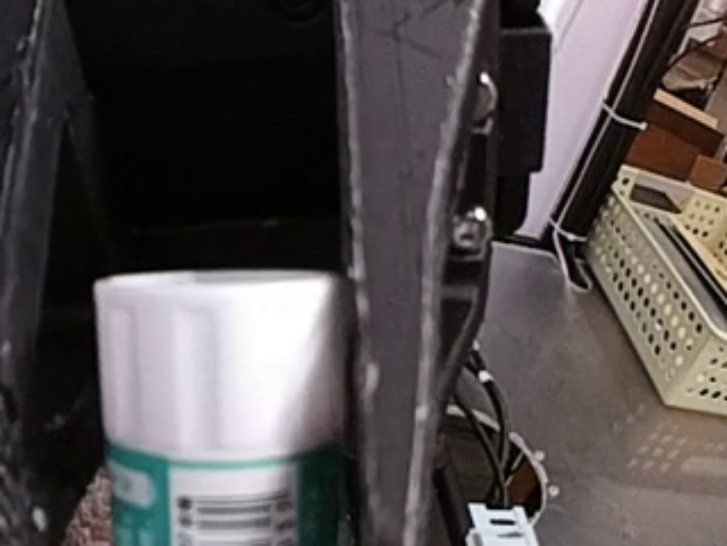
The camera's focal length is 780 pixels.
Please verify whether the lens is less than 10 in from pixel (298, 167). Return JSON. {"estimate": true}
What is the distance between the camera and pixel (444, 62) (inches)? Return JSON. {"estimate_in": 3.2}
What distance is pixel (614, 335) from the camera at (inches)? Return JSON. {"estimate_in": 26.6}
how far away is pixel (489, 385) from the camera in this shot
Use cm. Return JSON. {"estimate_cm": 51.7}
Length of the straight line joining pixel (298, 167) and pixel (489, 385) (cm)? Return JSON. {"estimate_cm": 41.3}
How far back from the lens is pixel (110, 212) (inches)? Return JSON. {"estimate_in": 4.6}
